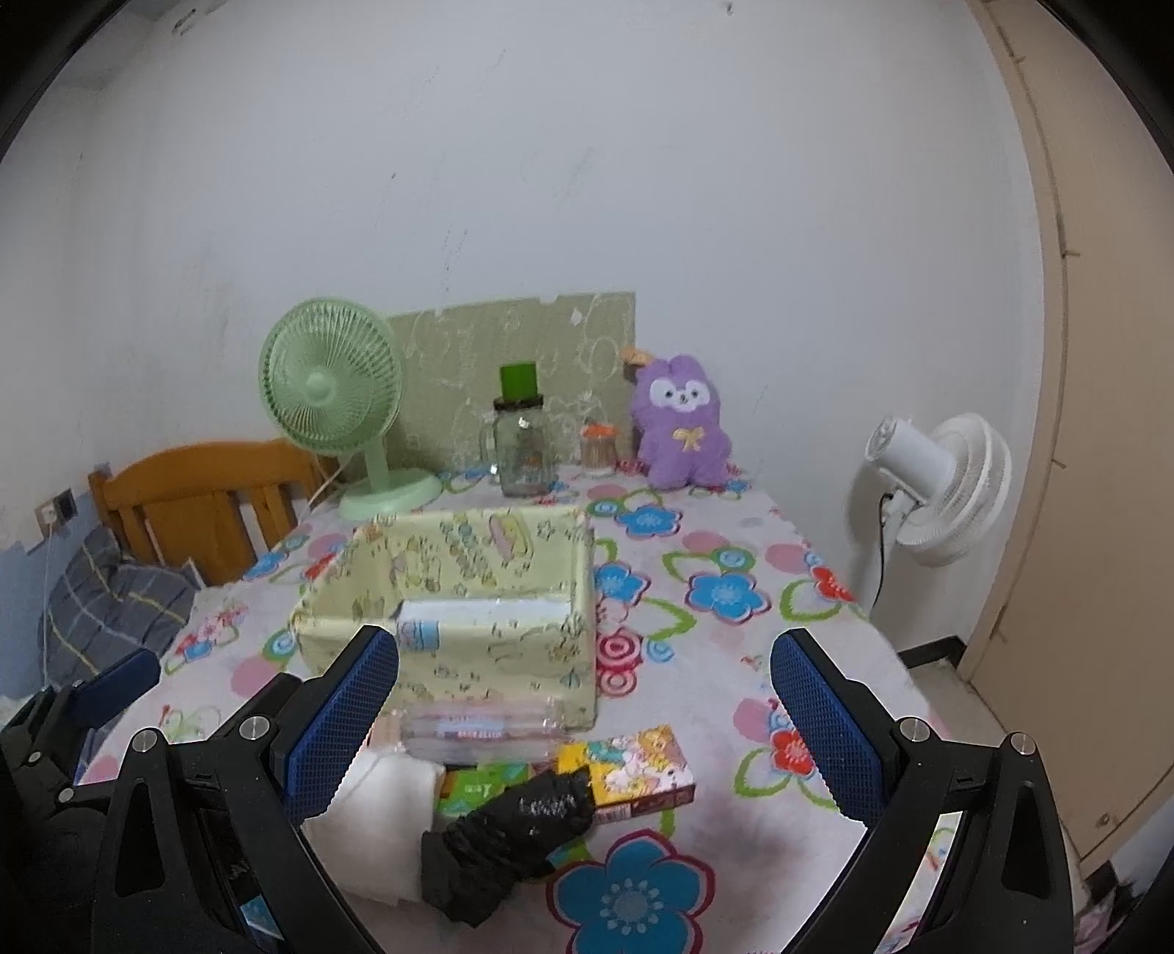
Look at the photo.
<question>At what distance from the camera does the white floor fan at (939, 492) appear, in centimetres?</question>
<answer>about 58.7 cm</answer>
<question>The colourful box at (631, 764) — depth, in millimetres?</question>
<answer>about 222 mm</answer>
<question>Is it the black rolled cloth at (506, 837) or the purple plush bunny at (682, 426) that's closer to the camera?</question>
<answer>the black rolled cloth</answer>
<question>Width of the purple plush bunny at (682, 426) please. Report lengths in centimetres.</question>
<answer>about 12.3 cm</answer>
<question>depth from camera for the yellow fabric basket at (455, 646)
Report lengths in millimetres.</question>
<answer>about 241 mm</answer>
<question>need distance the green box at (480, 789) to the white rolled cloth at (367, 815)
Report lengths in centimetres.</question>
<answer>about 6.6 cm</answer>
